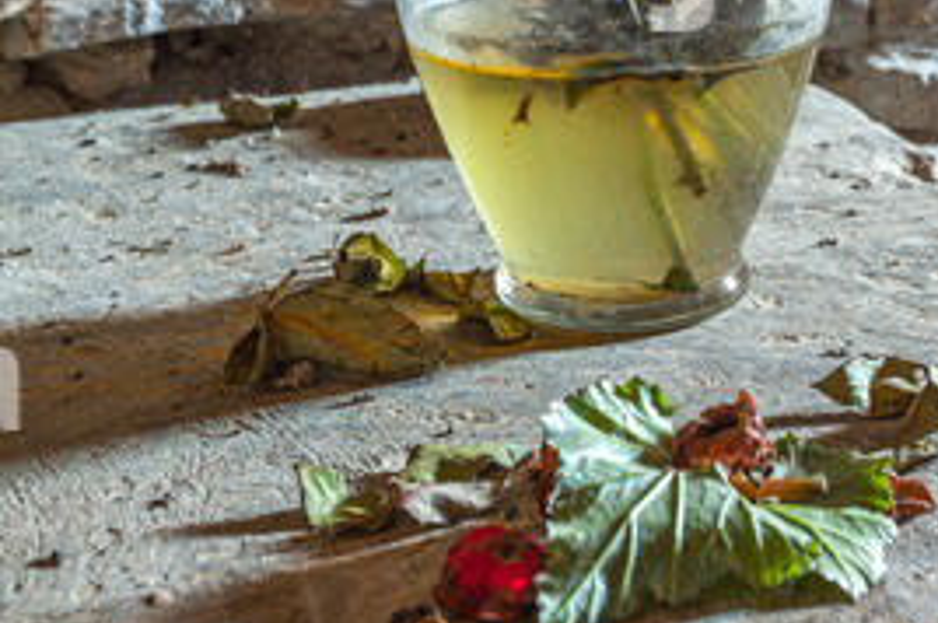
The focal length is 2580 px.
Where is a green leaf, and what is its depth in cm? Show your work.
Pixel: (691, 519)
Opposite edges: (551, 509), (894, 530)
Apparent size = sqrt((894 - 551)^2 + (530 - 509)^2) = 344 px
Real size ≈ 8.6 cm
Distance from the camera = focal length * real size / apparent size = 2580 * 8.6 / 344 = 64.5 cm
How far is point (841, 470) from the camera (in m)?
0.68
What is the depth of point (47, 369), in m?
0.78
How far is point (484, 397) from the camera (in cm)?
74.8
